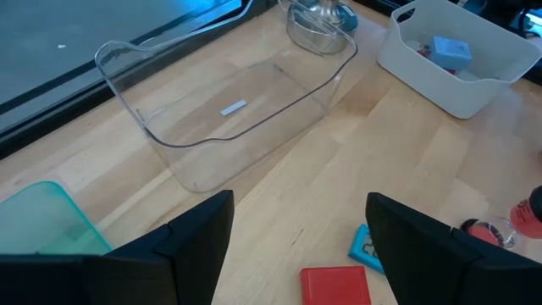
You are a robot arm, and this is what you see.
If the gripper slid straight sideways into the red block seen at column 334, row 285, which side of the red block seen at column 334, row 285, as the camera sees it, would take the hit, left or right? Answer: left
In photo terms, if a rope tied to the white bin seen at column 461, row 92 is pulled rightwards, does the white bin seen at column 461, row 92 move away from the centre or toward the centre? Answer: away from the centre
